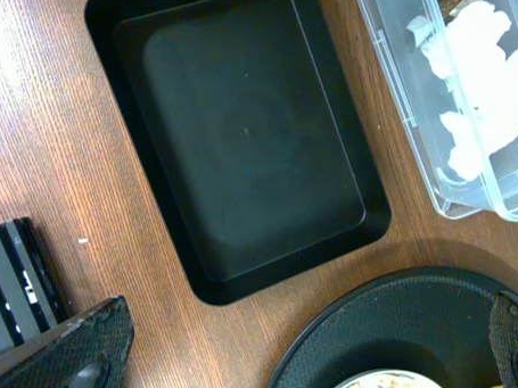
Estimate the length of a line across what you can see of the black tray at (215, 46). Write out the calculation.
Real size ≈ 19.8 cm
Opposite edges: (139, 156), (343, 75)
Size in the image = √((343 − 139)² + (156 − 75)²) = 219 px
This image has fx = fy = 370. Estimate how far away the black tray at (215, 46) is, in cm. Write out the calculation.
Depth = focal length × real size / size in the image = 370 × 19.8 / 219 = 33.5 cm
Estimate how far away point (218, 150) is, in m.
0.34
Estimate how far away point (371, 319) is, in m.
0.38
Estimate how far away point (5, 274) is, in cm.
28.7
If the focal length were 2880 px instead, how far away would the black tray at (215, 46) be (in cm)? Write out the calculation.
Depth = focal length × real size / size in the image = 2880 × 19.8 / 219 = 260.4 cm
